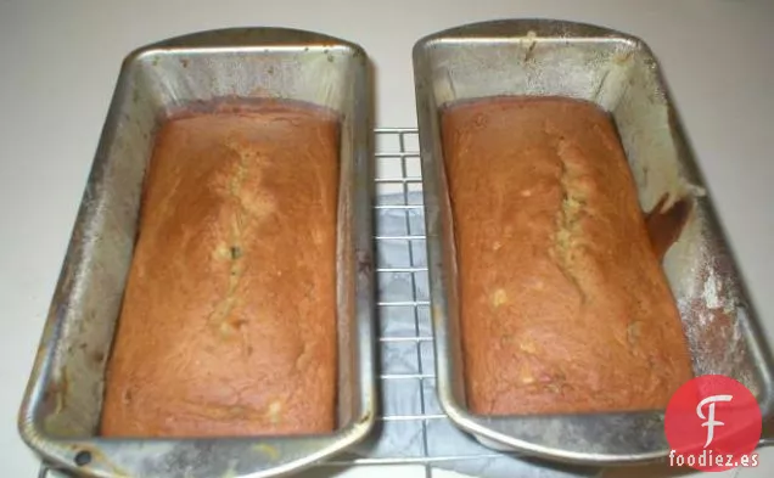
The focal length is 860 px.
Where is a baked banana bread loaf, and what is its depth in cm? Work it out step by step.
Pixel: (233, 280)
Edge pixels: (201, 436), (269, 102)
Size in the image = √((269 - 201)² + (436 - 102)²) = 341 px
True size ≈ 17.0 cm
Depth = focal length × true size / size in the image = 860 × 17.0 / 341 = 42.9 cm
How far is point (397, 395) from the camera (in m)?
0.463
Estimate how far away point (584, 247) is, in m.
0.439
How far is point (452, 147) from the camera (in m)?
0.502
